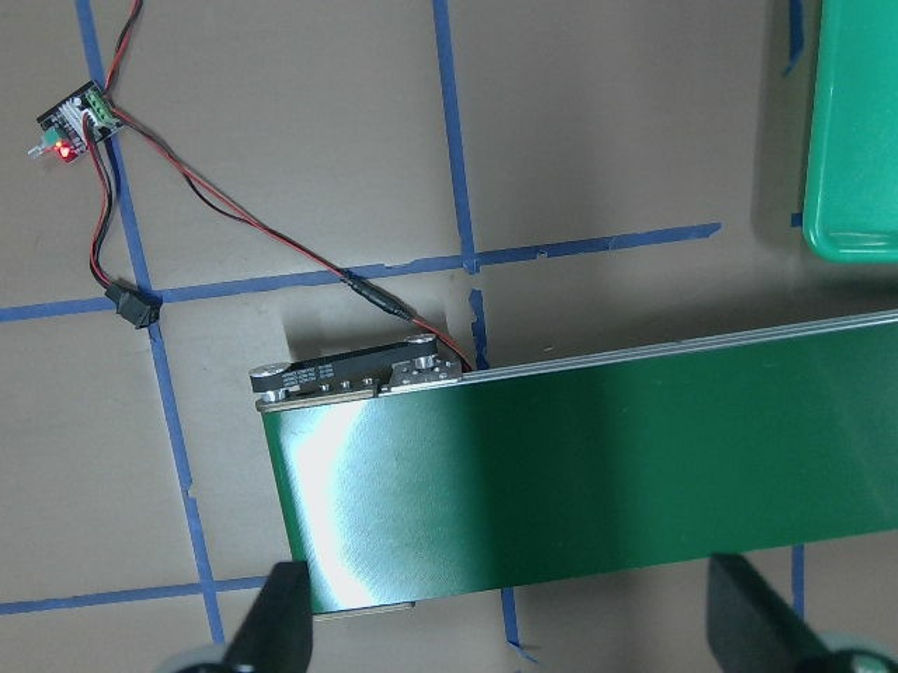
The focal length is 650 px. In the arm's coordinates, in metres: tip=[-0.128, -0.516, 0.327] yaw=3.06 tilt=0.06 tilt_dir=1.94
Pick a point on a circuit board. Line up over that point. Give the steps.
Circuit board: at (63, 139)
Going straight down, the gripper lands at: (461, 343)
Offset right in the picture ≈ -0.273 m
Offset up in the picture ≈ 0.151 m
Picture right, in the arm's axes = (cos(yaw), sin(yaw)) = (cos(3.06), sin(3.06)) = (-0.997, 0.082)
Picture up, in the arm's axes = (-sin(yaw), cos(yaw)) = (-0.082, -0.997)
Move = offset right * picture right + offset up * picture up = -0.273 * (-0.997, 0.082) + 0.151 * (-0.082, -0.997) = (0.260, -0.173) m
Target = tip + move = (-0.128, -0.516) + (0.260, -0.173) = (0.132, -0.689) m
Length of the move = sqrt(0.260^2 + (-0.173)^2) = 0.312 m
Lined up already (within 0.02 m)? 0.312 >= 0.02, so no
